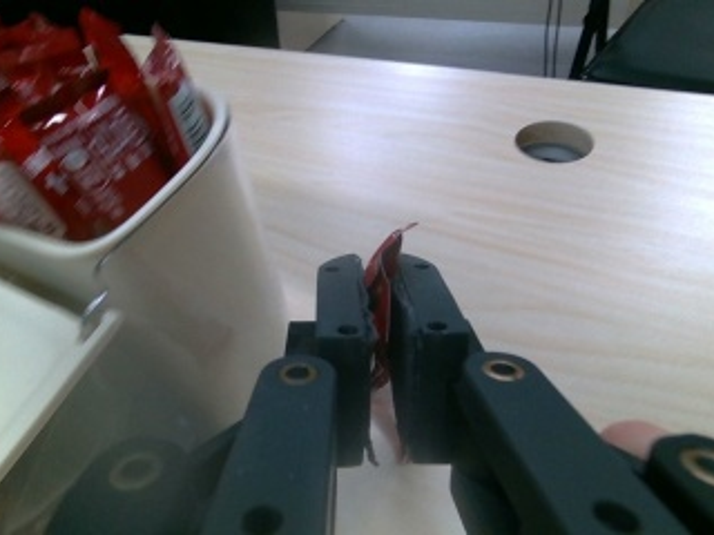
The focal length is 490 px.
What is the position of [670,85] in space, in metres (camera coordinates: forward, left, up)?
(0.808, -0.506, 0.295)

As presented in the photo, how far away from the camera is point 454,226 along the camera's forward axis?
0.293m

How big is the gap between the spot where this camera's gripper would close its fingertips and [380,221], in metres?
0.195

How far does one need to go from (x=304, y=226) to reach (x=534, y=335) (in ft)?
0.495

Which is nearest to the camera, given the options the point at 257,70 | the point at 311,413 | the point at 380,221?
the point at 311,413

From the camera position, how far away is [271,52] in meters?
0.495

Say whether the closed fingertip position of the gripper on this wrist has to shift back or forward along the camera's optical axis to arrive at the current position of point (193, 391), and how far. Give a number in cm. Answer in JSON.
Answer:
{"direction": "forward", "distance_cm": 4.3}

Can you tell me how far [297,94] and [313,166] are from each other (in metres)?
0.112

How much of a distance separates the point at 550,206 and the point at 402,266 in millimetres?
219

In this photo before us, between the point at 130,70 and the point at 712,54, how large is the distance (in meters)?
1.008

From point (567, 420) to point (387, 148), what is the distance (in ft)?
1.027

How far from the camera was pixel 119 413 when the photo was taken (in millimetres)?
134

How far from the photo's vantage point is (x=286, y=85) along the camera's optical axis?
44.1cm

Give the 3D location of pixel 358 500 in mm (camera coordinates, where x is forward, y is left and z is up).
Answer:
(194, 0, -94)

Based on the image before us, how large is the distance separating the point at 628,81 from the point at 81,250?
3.117 ft

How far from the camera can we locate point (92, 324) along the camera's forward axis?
0.107m

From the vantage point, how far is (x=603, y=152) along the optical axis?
32.4 centimetres

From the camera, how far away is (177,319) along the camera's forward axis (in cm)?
13.7

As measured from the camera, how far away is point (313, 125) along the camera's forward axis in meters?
0.389

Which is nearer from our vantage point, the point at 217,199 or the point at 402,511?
the point at 217,199

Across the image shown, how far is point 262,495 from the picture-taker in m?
0.050

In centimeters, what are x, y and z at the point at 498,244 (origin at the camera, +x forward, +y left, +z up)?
(28.0, -8.0, 1.3)

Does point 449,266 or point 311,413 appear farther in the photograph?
point 449,266

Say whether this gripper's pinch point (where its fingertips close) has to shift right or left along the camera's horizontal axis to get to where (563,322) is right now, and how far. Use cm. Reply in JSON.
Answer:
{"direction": "right", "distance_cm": 9.7}

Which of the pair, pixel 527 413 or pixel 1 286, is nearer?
pixel 527 413

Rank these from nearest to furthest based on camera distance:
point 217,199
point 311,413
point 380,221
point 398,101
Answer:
point 311,413, point 217,199, point 380,221, point 398,101

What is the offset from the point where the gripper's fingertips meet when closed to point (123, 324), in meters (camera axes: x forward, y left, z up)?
(0.007, 0.062, -0.006)
